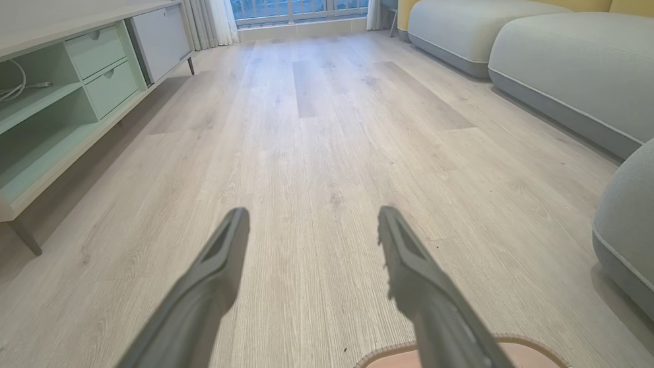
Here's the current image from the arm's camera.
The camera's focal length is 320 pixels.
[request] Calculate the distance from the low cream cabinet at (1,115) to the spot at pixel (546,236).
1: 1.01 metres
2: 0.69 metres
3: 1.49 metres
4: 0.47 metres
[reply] 3
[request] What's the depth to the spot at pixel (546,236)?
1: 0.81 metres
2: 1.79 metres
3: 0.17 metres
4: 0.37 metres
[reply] 1
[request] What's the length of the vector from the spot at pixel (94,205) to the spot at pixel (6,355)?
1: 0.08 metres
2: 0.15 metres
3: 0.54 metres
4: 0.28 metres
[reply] 3
